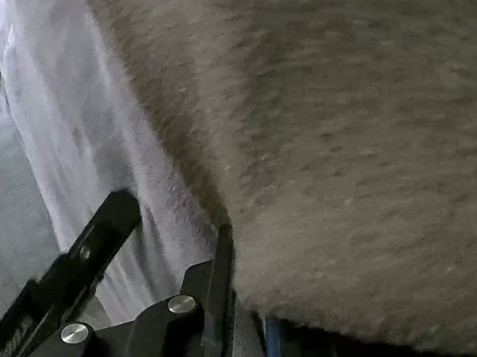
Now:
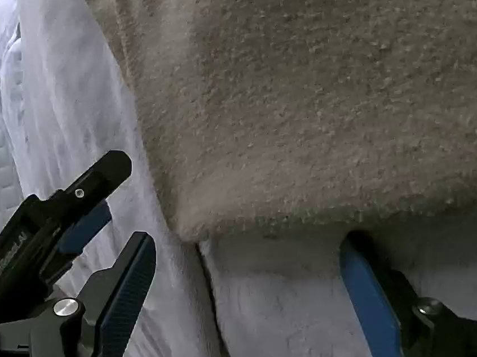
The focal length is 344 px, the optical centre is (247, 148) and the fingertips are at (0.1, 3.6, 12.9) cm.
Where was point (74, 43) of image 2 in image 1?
[50, 14]
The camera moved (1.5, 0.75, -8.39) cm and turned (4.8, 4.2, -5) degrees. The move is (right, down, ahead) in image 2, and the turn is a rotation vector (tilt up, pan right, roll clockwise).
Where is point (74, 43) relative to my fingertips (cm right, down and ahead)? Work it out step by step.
Same point in image 1: (50, 14)
Lens distortion: too large to triangulate
Depth ≈ 28.2 cm
Right of the camera ≈ -16.1 cm
Down from the camera ≈ -9.9 cm
Offset = (right, down, depth) - fingertips = (-16.1, -9.9, 28.2) - (0.1, 3.6, 12.9) = (-16.2, -13.5, 15.3) cm
Between the fingers? no
